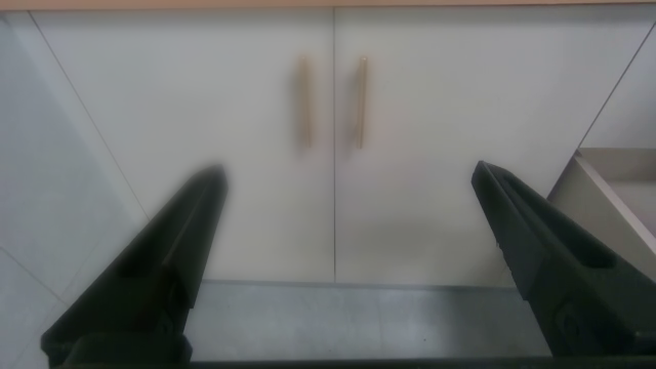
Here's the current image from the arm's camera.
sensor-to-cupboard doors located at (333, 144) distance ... 546 mm.
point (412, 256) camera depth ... 767 mm.
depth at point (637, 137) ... 528 mm.
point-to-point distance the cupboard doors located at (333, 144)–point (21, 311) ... 509 mm.
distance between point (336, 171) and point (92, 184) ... 424 mm.
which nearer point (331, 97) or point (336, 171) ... Point (331, 97).
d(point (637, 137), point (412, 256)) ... 452 mm.
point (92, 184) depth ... 576 mm.
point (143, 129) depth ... 535 mm.
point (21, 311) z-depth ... 465 mm.
